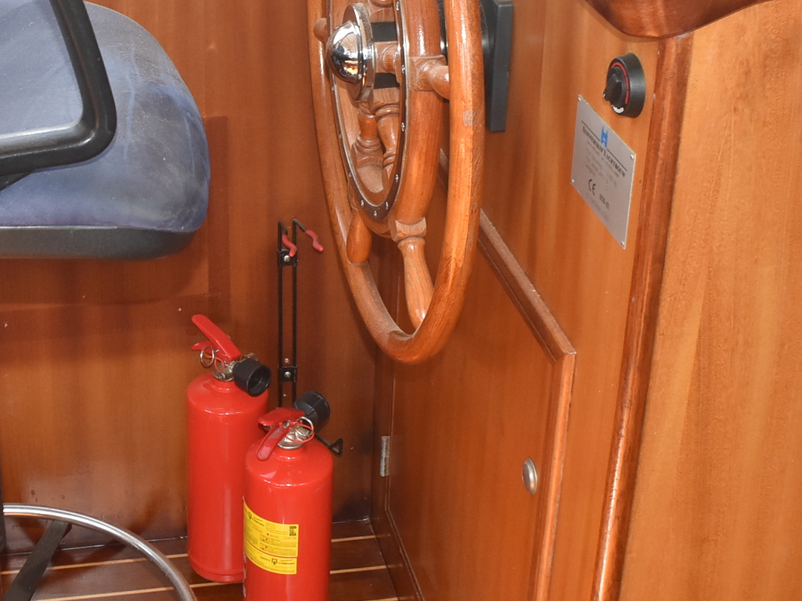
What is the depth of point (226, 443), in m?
1.928
